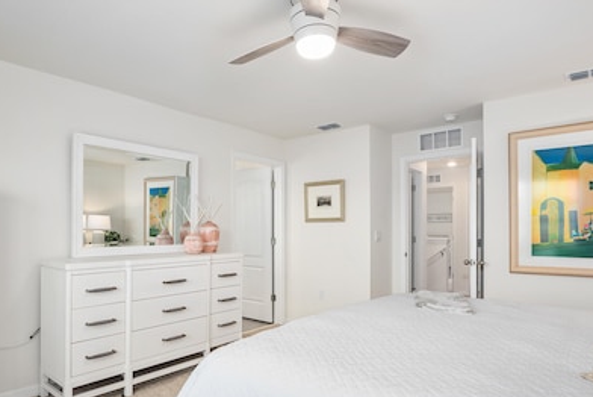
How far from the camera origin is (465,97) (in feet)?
11.8

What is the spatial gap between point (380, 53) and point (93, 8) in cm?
155

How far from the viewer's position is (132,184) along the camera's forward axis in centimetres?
336

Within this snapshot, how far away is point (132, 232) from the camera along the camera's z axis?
331 centimetres

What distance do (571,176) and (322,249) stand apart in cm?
251

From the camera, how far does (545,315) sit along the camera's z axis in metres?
2.22

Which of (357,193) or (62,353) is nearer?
(62,353)

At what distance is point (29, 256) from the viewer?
2.68 m

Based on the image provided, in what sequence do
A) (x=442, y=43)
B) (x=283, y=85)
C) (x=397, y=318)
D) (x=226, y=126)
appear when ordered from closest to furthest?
1. (x=397, y=318)
2. (x=442, y=43)
3. (x=283, y=85)
4. (x=226, y=126)

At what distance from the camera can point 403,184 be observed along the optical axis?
4.79 m

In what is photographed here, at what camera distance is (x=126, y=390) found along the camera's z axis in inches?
103

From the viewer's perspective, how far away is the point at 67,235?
293 centimetres

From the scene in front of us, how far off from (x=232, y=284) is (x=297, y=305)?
5.00 ft

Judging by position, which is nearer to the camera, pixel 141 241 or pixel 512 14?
pixel 512 14

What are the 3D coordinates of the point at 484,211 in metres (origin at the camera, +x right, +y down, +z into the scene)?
(1.73, 0.14, 3.69)

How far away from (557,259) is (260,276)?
3.24 meters

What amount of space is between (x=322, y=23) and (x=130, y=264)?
6.75 feet

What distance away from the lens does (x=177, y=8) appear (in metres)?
2.08

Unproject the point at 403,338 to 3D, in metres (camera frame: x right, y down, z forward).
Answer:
(0.47, 0.63, 1.69)

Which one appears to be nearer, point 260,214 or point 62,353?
point 62,353

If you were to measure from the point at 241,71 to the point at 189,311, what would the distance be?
1973 mm

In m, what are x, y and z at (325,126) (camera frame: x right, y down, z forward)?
(0.32, -0.81, 4.51)

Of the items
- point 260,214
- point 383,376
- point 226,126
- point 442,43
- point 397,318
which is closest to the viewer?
point 383,376
